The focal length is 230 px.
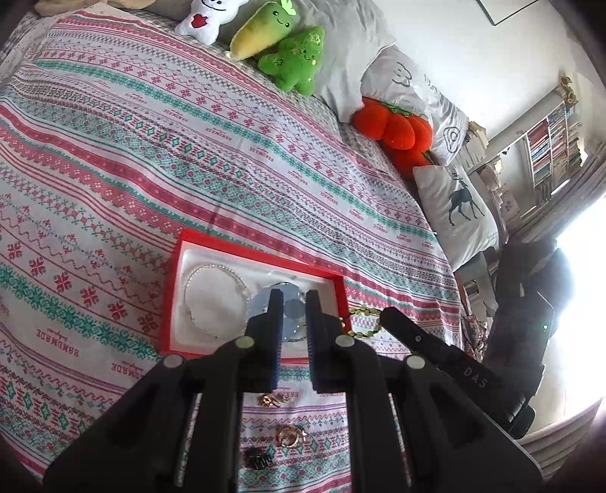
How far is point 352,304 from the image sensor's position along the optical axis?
0.31 meters

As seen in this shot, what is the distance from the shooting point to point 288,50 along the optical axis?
41.7 cm

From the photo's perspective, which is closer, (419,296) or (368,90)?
(419,296)

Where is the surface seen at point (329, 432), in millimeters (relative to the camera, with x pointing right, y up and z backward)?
(41, -218, -194)

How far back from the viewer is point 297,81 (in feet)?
1.57

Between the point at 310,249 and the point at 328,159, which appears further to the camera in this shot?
the point at 328,159

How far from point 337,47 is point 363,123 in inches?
10.91

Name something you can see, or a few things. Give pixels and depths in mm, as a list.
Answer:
- patterned bedspread [189, 152]: 234 mm
- deer cushion [455, 205]: 659 mm
- orange pumpkin [394, 129]: 657 mm

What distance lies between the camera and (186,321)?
0.14m

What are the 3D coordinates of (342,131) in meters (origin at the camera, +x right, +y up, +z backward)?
(0.162, 0.356, -0.701)

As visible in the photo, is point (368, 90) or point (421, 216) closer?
point (421, 216)

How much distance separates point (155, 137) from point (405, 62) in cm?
95.5

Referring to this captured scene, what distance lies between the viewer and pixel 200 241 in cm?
17.4

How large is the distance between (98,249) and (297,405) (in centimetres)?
23.5

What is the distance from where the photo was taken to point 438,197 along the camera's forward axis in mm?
680

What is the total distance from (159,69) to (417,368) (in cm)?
42.7

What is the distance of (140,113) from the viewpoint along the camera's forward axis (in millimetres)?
205

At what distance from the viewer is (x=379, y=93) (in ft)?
2.27
